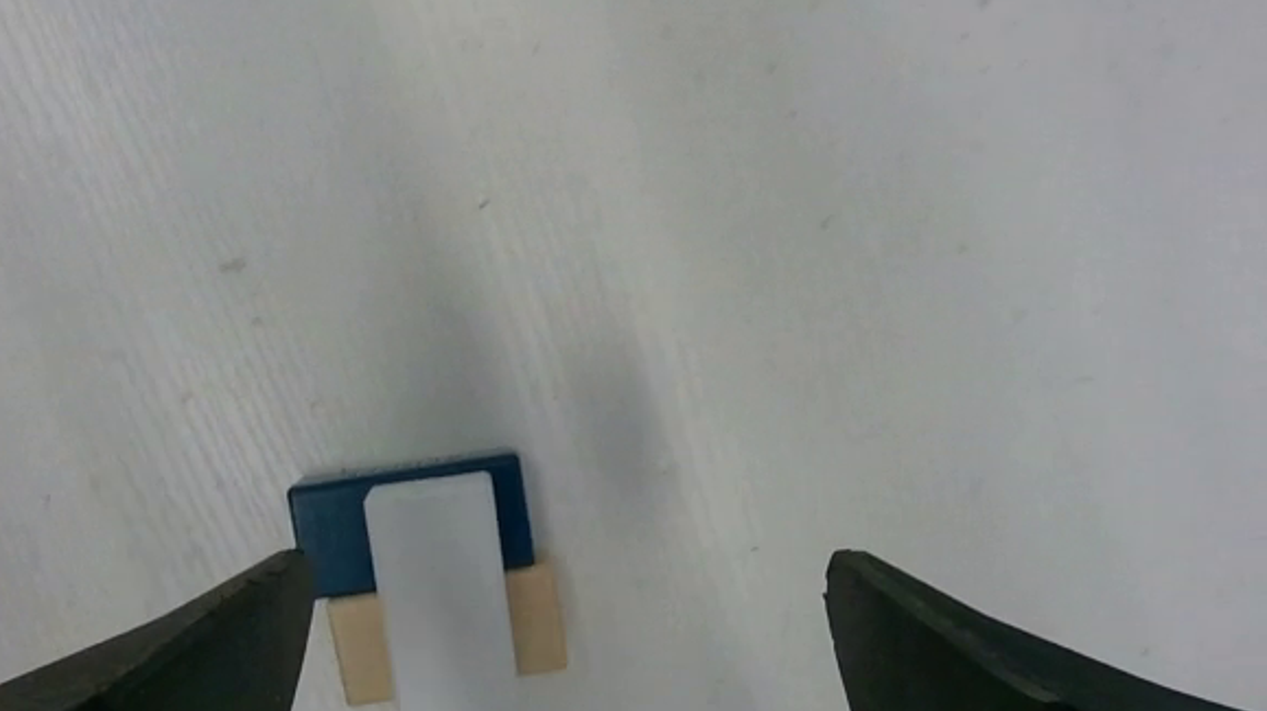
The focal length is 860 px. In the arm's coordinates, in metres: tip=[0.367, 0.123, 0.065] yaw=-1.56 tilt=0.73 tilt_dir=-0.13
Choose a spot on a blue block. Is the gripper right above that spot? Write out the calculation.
Blue block: pixel (327, 504)
Spot straight below the gripper: (541, 466)
Offset right in the image ≈ -0.054 m
Offset up in the image ≈ -0.005 m
Image right, in the arm's axes = (cos(yaw), sin(yaw)) = (cos(-1.56), sin(-1.56)) = (0.011, -1.000)
Image up, in the arm's axes = (-sin(yaw), cos(yaw)) = (1.000, 0.011)
Move = offset right * image right + offset up * image up = -0.054 * (0.011, -1.000) + (-0.005) * (1.000, 0.011) = (-0.006, 0.054) m
Target = tip + move = (0.367, 0.123) + (-0.006, 0.054) = (0.361, 0.177) m
Distance to move = sqrt((-0.006)^2 + 0.054^2) = 0.054 m
Lined up (within 0.02 m)? 0.054 >= 0.02, so no
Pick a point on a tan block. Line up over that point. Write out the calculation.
Tan block: pixel (535, 609)
Spot straight below the gripper: (541, 466)
Offset right in the image ≈ -0.003 m
Offset up in the image ≈ -0.035 m
Image right, in the arm's axes = (cos(yaw), sin(yaw)) = (cos(-1.56), sin(-1.56)) = (0.011, -1.000)
Image up, in the arm's axes = (-sin(yaw), cos(yaw)) = (1.000, 0.011)
Move = offset right * image right + offset up * image up = -0.003 * (0.011, -1.000) + (-0.035) * (1.000, 0.011) = (-0.035, 0.003) m
Target = tip + move = (0.367, 0.123) + (-0.035, 0.003) = (0.332, 0.126) m
Distance to move = sqrt((-0.035)^2 + 0.003^2) = 0.035 m
Lined up before moving (within 0.02 m)? 0.035 >= 0.02, so no
